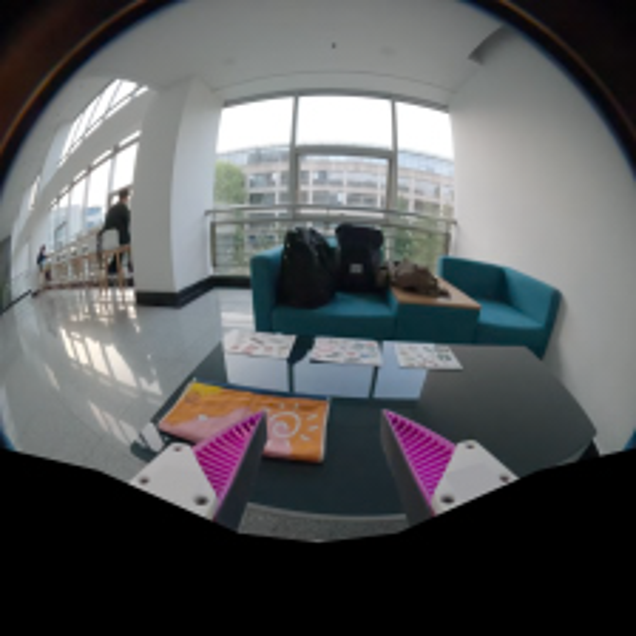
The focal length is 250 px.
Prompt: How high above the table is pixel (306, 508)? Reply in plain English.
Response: Relative to the table, the height of pixel (306, 508) is 0.0 centimeters.

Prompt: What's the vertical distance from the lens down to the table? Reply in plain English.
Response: The lens's height over the table is 38.9 centimeters.

